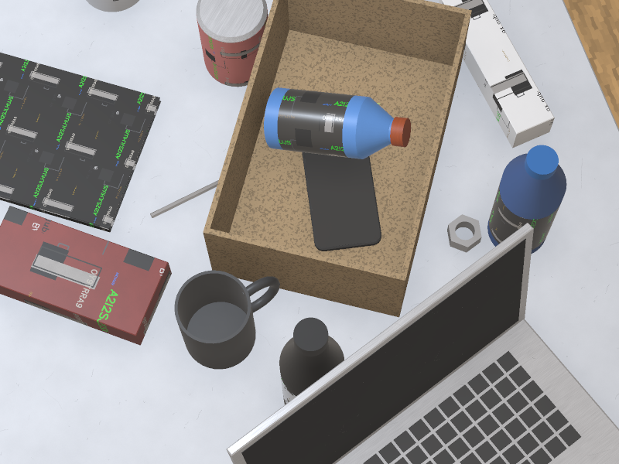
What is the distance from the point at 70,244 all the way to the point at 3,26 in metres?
0.293

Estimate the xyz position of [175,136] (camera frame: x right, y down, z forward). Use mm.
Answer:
(-146, -104, 1500)

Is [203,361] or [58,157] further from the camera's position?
[58,157]

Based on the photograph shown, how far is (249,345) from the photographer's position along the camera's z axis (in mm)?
1392

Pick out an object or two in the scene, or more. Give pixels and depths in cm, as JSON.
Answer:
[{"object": "nut", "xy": [464, 223], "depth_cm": 145.0}, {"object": "mug", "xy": [220, 316], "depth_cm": 142.4}]

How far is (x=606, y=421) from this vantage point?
137.3cm

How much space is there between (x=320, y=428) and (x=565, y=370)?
0.286 m

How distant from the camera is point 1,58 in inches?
60.03

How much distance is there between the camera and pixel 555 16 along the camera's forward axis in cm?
154.5

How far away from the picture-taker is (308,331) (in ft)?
3.876

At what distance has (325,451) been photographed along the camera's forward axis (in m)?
1.311

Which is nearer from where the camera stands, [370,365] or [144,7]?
[370,365]

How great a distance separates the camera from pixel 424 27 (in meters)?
1.459

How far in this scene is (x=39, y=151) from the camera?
1.485 meters

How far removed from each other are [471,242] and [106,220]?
15.09 inches

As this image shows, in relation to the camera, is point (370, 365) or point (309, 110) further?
point (309, 110)

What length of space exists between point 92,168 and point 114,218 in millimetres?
59

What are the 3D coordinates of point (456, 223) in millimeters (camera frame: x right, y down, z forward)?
(154, -8, 1442)
